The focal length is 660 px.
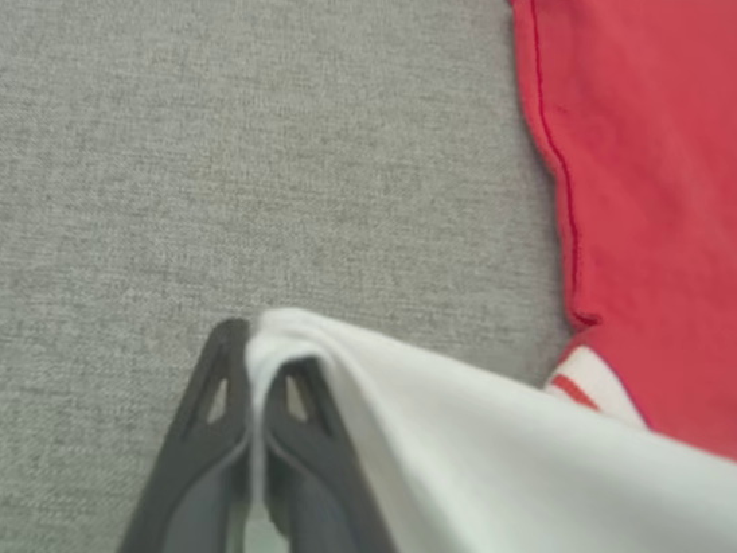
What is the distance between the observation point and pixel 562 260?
167 millimetres

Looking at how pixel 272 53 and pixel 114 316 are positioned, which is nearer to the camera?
pixel 114 316

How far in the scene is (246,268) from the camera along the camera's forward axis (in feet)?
0.46

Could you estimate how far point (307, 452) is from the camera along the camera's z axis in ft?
0.25

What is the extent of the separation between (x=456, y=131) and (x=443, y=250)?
4.3 centimetres

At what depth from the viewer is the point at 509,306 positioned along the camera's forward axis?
0.504ft

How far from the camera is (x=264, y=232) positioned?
0.483 ft

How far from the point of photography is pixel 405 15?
8.56 inches

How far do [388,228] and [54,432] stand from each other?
0.285ft

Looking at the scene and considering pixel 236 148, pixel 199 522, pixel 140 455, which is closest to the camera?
pixel 199 522

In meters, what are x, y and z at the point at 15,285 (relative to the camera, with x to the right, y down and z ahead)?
(-0.071, 0.002, 0.122)

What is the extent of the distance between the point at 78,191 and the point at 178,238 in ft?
0.09

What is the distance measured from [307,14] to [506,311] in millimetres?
113

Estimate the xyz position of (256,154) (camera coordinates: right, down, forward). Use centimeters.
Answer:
(-2.8, -3.1, 16.1)

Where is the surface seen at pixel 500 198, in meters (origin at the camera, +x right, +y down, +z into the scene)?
(0.032, -0.019, 0.174)

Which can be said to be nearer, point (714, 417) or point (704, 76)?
point (714, 417)

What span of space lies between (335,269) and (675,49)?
15.3cm

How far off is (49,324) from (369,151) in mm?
91

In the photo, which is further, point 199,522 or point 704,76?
point 704,76

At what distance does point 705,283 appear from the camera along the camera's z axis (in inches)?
6.56

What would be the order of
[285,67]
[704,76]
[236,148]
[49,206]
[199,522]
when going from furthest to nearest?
[704,76]
[285,67]
[236,148]
[49,206]
[199,522]

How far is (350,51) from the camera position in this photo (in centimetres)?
19.7

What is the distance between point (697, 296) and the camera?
6.47 inches
